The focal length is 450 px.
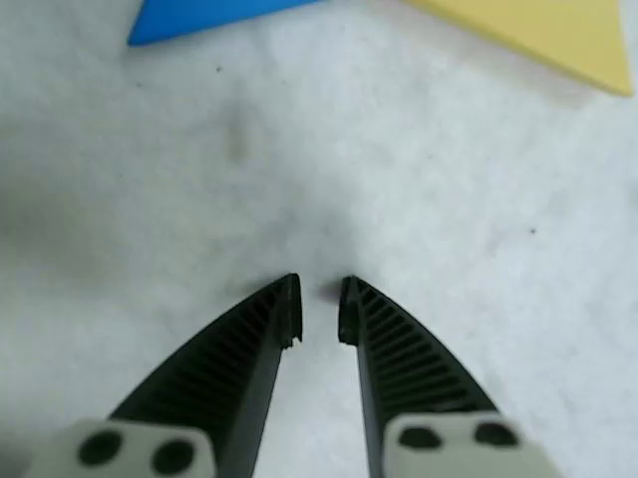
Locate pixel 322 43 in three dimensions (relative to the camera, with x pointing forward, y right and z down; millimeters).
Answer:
(102, -1, -44)

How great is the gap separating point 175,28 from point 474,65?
67 millimetres

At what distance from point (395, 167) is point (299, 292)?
41 millimetres

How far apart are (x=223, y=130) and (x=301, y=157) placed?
0.77 inches

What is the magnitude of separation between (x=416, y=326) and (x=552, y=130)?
0.192 ft

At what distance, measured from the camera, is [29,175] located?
0.111m

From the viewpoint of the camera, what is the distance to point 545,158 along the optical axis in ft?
0.370

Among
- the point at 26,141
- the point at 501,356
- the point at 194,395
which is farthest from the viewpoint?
the point at 501,356

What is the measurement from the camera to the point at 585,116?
11.0cm

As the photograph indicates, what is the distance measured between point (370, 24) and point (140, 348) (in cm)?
10.4

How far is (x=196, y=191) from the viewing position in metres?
0.113

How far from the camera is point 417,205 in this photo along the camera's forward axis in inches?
4.55

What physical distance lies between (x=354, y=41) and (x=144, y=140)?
0.180 ft

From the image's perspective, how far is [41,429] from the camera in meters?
0.135

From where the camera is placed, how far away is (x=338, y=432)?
139 millimetres

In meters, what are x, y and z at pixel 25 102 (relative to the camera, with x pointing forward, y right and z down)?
(0.105, -0.071, -0.032)

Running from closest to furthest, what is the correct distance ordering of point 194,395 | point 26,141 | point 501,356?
point 194,395
point 26,141
point 501,356

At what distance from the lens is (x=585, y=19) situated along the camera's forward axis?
0.314 feet

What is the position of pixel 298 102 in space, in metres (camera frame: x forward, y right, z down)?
(0.106, -0.007, -0.032)

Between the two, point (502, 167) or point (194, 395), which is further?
point (502, 167)

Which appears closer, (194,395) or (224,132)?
(194,395)

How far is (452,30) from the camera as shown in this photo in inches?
4.02
